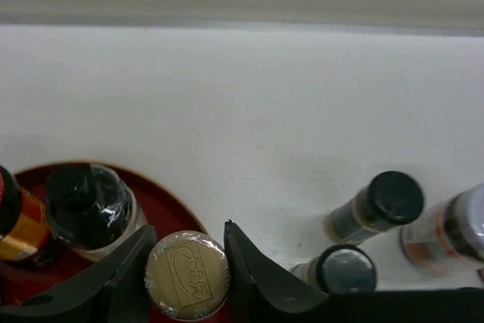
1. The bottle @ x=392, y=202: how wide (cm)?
Approx. 3.7 cm.
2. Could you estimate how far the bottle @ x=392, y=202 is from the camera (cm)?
Approx. 25.1 cm.
